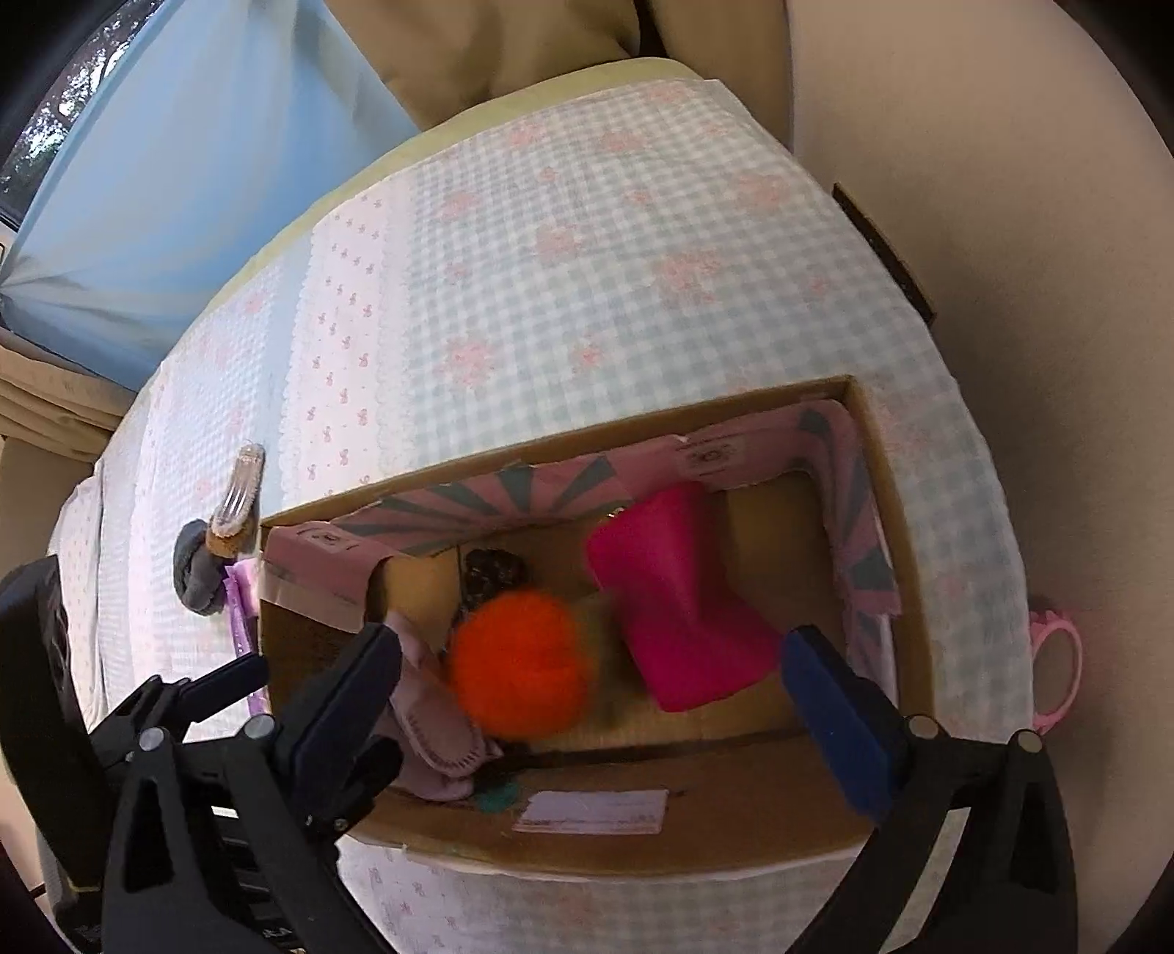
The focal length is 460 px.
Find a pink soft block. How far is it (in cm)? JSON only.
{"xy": [698, 643], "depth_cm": 18.0}
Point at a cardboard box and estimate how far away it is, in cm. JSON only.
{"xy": [752, 789], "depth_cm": 15.9}
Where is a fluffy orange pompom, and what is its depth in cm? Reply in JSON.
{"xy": [519, 674], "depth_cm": 18.7}
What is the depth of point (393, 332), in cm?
35.5
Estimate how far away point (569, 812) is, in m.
0.174
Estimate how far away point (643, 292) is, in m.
0.287
